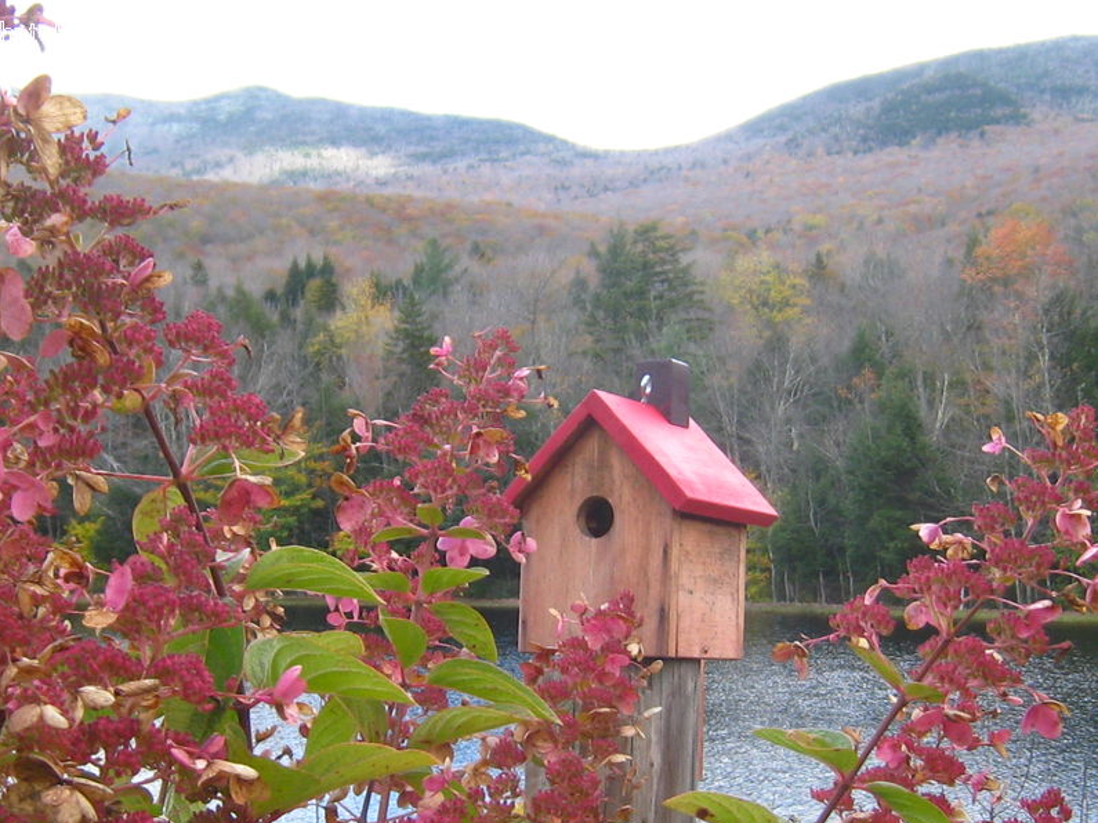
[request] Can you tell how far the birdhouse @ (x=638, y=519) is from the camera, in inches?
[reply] Around 63.8 inches.
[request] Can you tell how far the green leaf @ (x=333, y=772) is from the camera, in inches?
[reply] Around 35.6 inches.
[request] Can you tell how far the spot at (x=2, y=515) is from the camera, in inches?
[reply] Around 35.3 inches.
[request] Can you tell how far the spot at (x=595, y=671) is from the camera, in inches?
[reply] Around 47.6 inches.
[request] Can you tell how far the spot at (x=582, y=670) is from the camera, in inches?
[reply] Around 47.3 inches.
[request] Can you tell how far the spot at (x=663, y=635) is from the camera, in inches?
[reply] Around 62.3 inches.
